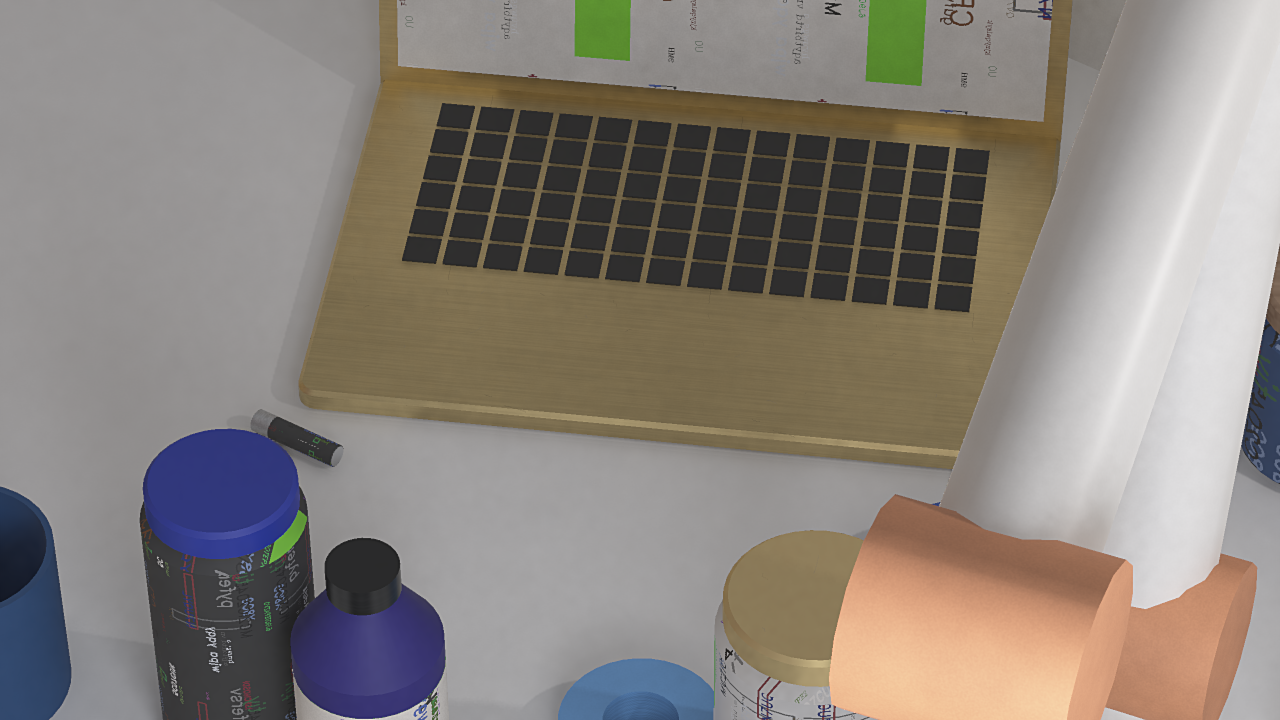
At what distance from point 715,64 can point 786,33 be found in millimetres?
39

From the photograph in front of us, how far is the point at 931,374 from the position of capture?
81.98 inches

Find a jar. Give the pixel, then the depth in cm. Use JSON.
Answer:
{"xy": [225, 574], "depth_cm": 183.9}

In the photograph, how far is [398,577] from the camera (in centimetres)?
182.3

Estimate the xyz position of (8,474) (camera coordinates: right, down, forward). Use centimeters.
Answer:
(-28.1, 5.1, 205.8)

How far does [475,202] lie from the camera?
2166 millimetres

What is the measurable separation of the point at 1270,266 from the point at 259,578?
443 millimetres

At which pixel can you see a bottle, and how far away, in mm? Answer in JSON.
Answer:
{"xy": [368, 643], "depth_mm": 1828}

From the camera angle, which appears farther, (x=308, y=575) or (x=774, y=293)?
(x=774, y=293)

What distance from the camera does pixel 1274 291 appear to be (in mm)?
1991

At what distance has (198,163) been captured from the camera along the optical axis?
2.206m

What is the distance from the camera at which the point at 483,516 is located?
2.037m

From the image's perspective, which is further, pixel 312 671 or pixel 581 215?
pixel 581 215

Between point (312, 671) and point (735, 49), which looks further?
point (735, 49)

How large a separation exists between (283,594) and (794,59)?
0.461 m

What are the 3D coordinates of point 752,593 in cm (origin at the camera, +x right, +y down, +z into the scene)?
(4.4, 9.1, 180.6)

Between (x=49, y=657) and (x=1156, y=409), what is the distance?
52.2cm

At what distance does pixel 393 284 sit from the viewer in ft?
6.979

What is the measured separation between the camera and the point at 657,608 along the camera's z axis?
6.552ft
